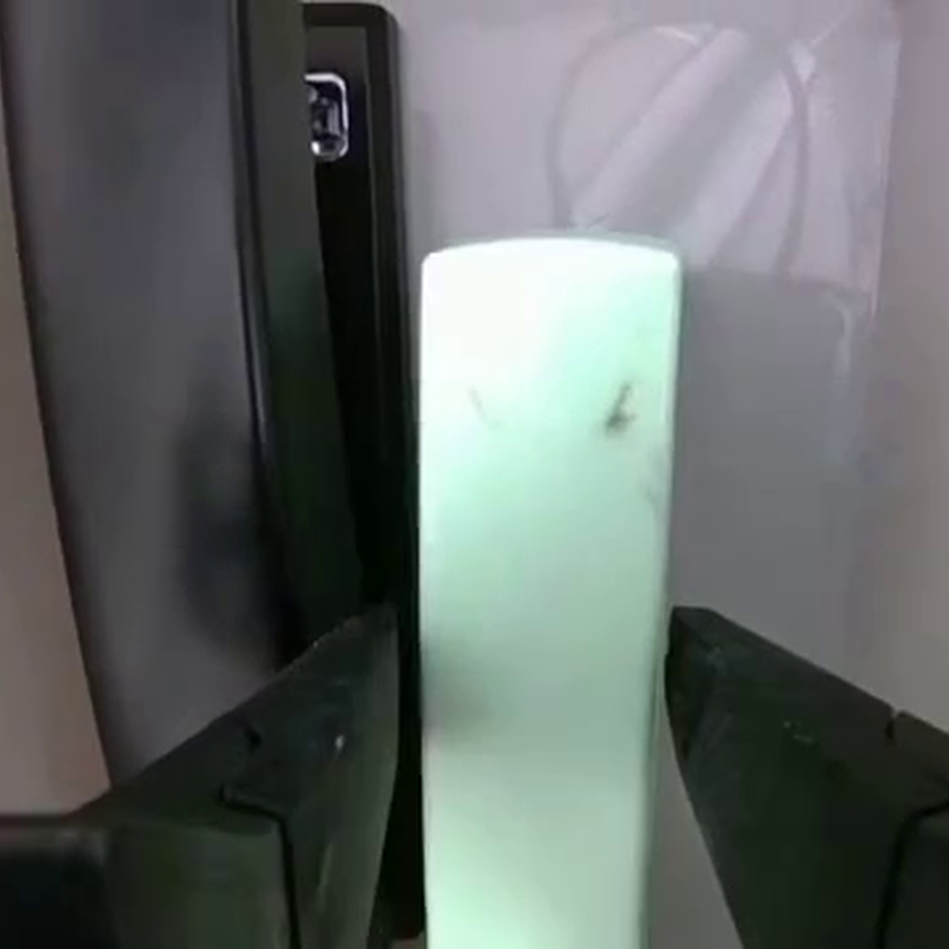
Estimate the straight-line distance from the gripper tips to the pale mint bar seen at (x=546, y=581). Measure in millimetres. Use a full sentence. The pale mint bar seen at (x=546, y=581) is located 17 mm from the end effector's fingertips.
